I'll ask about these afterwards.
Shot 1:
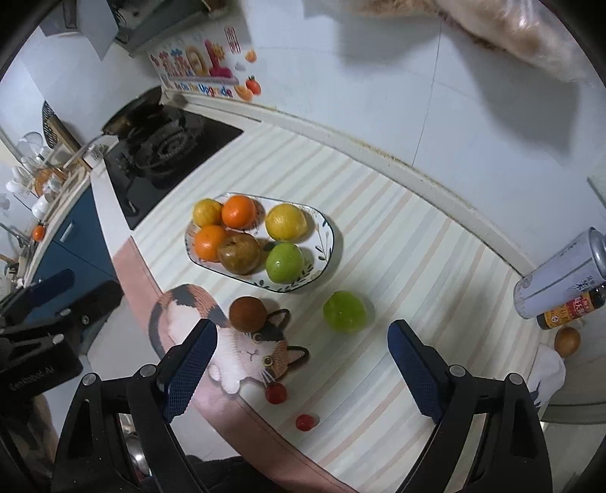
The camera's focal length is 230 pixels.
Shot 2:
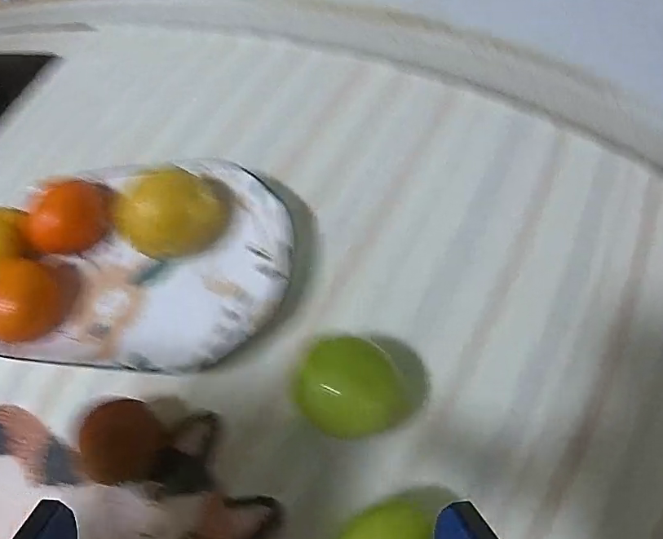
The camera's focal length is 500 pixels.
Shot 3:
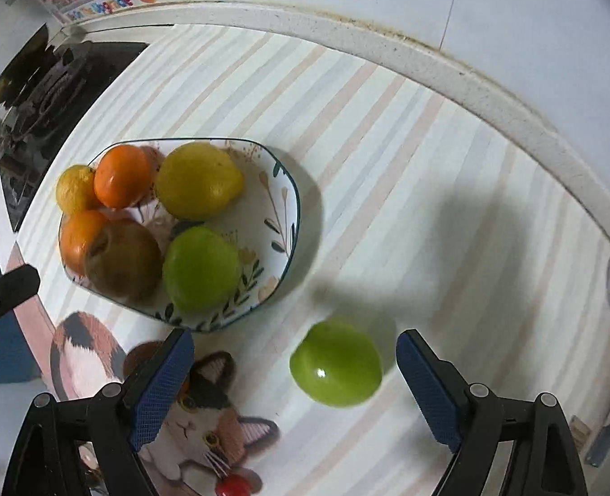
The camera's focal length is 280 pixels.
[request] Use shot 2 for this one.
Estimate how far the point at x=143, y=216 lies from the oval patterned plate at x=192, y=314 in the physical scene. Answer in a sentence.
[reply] From the oval patterned plate at x=192, y=314 to the point at x=143, y=216 it is 0.073 meters.
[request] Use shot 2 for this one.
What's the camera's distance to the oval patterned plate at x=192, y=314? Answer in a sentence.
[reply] The oval patterned plate at x=192, y=314 lies at roughly 0.325 meters from the camera.
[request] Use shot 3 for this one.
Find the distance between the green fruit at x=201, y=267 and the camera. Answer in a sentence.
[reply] The green fruit at x=201, y=267 appears at a camera distance of 0.168 meters.
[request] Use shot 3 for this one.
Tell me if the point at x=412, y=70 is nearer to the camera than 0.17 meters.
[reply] no
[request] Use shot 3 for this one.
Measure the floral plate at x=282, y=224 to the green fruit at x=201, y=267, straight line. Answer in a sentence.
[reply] The segment joining the floral plate at x=282, y=224 and the green fruit at x=201, y=267 has a length of 0.068 meters.
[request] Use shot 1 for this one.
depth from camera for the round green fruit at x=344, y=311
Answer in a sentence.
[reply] Measured from the camera, the round green fruit at x=344, y=311 is 0.296 meters away.
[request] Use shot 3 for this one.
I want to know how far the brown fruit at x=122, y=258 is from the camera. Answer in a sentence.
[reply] The depth of the brown fruit at x=122, y=258 is 0.168 meters.
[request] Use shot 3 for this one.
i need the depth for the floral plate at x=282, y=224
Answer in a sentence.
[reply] In camera coordinates, the floral plate at x=282, y=224 has a depth of 0.204 meters.
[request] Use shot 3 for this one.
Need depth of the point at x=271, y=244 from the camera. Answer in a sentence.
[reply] The point at x=271, y=244 has a depth from the camera of 0.208 meters.
